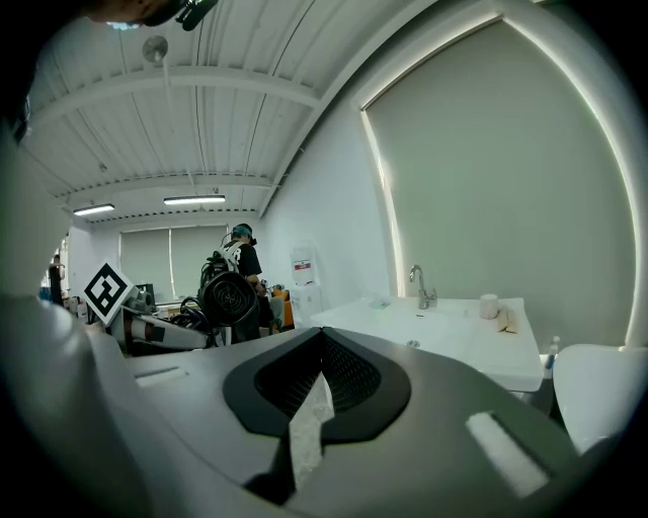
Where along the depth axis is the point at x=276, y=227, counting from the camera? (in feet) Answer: The point at x=276, y=227 sits about 10.5 ft away.
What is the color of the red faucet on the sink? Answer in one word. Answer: Silver
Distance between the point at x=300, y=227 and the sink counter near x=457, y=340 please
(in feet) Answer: They're about 6.8 ft apart.
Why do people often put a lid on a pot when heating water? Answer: A lid keeps the heat and steam in, so the water boils sooner.
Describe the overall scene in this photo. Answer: This is a wide fisheye view of a bright white room with a beamed ceiling, strip lights and large covered windows. A grey surface with a dark gripper holding something pale fills the foreground, and a white sink unit stands to the right. Further back, a person in dark clothes stands among some equipment.
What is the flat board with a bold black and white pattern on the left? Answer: It is a square marker, tilted so that it looks like a diamond.
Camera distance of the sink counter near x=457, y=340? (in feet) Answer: It's about 1.3 ft away.
